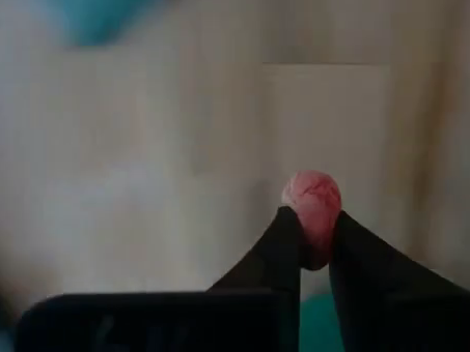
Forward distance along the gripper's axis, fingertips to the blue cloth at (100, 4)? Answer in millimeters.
Approx. 34 millimeters.
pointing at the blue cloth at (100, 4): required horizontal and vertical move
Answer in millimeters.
75 millimeters to the left / 70 millimeters up.
